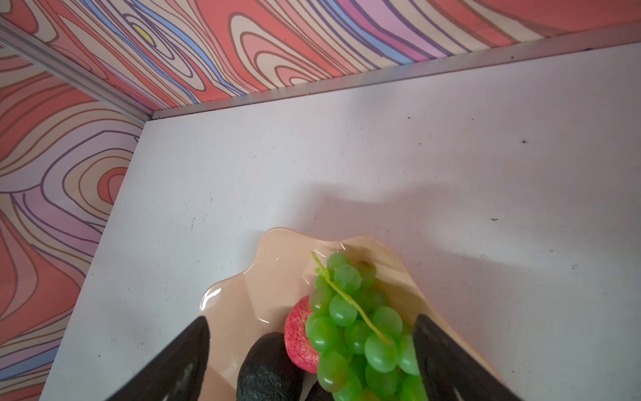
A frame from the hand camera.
How far the fingers are from the stem @ column 350, row 301? Answer: ~7 cm
Along the line the hand is pointing, how far ahead of the fingertips does the fruit bowl @ column 277, row 239 lie? Answer: ~12 cm
Is the fruit bowl @ column 277, row 239 sitting left or right of the fingertips? Answer: left
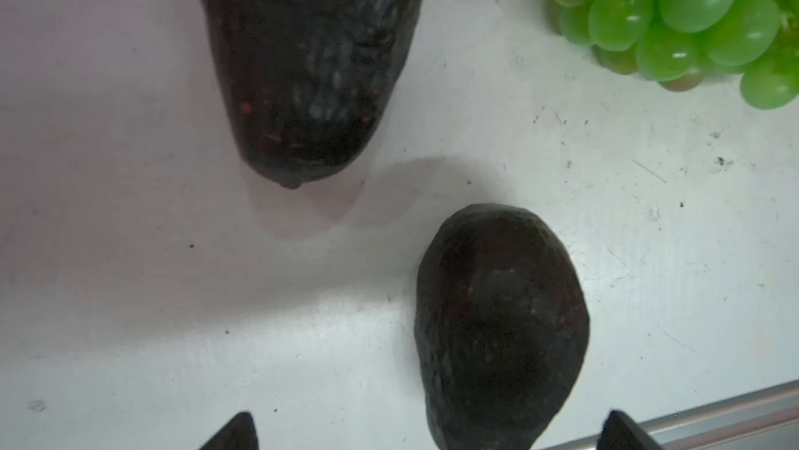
How far the fingers are from the aluminium rail @ column 794, row 411? Answer: ~24 cm
